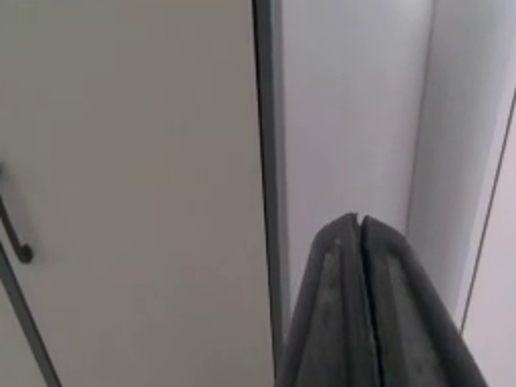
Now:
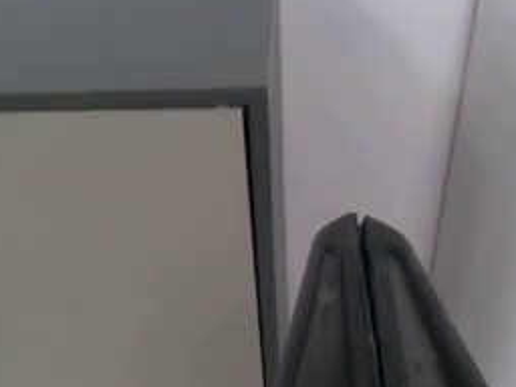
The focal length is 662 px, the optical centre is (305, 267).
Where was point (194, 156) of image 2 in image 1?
[213, 27]
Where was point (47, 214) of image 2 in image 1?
[102, 77]
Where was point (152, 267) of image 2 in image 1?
[179, 124]
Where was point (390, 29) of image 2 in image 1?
out of view
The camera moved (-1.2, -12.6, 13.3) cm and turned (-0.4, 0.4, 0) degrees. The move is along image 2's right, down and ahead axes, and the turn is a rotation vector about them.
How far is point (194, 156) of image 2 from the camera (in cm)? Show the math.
Match in image 1: (213, 27)
Lens distortion: small
Corrected for the turn = (213, 27) rotated by (0.4, -0.4, 0) degrees = (208, 22)
Shift in y = 22 - 156 = -134 px
Pixels from centre = 22 - 267 = -245 px
Depth = (focal length × move down - pixels from centre × move ahead) / shift = (662 × (-12.6) - (-245) × 13.3) / (-134) = (-8341.2 - (-3258.5)) / (-134) = -5082.7 / (-134) = 37.9 cm
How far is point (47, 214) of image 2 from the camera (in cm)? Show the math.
Match in image 1: (102, 77)
Lens distortion: small
Corrected for the turn = (102, 77) rotated by (0.4, -0.4, 0) degrees = (97, 72)
Shift in y = 72 - 214 = -142 px
Pixels from centre = 72 - 267 = -195 px
Depth = (focal length × move down - pixels from centre × move ahead) / shift = (662 × (-12.6) - (-195) × 13.3) / (-142) = (-8341.2 - (-2593.5)) / (-142) = -5747.7 / (-142) = 40.5 cm
